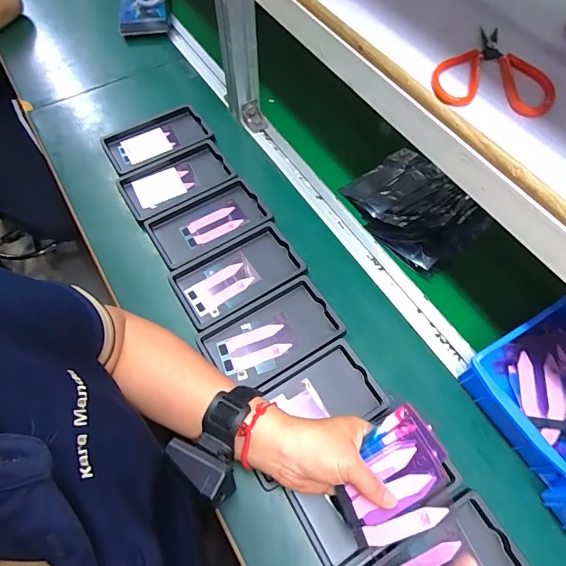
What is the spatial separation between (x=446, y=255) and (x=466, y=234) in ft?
0.148

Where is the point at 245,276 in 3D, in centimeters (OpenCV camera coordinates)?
(-5.0, -0.9, 52.5)

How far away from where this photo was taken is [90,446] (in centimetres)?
25.8

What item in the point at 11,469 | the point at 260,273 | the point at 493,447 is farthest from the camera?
the point at 260,273

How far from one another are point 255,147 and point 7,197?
710 millimetres

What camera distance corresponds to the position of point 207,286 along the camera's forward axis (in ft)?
1.704

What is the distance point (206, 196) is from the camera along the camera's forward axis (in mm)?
582

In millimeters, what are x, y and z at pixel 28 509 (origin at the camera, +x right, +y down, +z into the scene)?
(-121, 108, 190)

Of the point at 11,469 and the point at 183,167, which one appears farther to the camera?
the point at 183,167

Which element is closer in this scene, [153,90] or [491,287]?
[491,287]

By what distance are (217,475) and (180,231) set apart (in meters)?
0.334

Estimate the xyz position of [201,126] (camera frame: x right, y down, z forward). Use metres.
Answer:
(-0.132, -0.254, 0.649)

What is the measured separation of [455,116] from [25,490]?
398mm

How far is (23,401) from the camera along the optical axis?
0.230 meters

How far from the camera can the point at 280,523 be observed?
1.295 feet

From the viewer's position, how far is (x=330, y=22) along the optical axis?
419 millimetres

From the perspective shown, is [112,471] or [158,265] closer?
[112,471]

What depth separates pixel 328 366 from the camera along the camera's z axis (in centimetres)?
46.7

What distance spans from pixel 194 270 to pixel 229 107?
329 mm

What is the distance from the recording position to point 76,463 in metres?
0.246

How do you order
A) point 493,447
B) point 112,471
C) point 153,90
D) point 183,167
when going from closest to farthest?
point 112,471 < point 493,447 < point 183,167 < point 153,90

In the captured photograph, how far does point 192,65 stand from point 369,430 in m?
0.676

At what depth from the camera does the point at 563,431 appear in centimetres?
41.9
